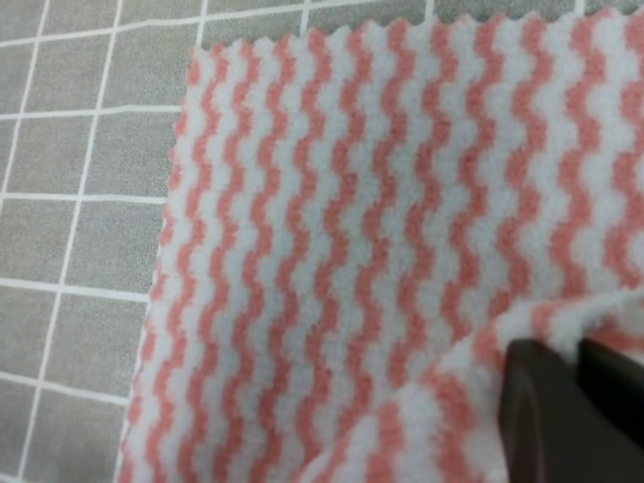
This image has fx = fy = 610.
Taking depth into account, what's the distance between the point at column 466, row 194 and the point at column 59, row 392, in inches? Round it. 7 inches
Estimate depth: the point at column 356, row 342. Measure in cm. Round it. 19 centimetres
